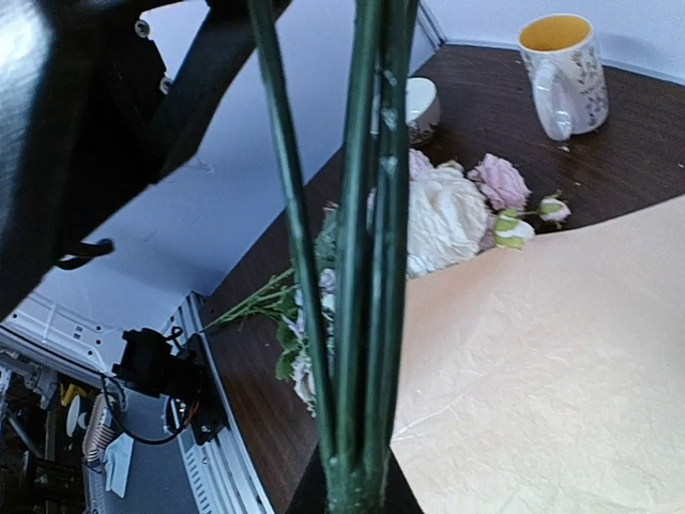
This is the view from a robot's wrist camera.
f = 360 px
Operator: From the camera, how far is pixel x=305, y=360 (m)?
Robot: 0.318 meters.
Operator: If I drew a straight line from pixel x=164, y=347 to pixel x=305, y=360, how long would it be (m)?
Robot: 0.259 meters.
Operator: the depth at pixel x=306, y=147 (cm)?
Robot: 65.4 centimeters.
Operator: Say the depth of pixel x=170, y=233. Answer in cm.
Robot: 60.5 centimeters.
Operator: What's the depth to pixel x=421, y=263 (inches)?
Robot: 10.6 inches.
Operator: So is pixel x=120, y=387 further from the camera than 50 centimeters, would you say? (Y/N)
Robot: Y.
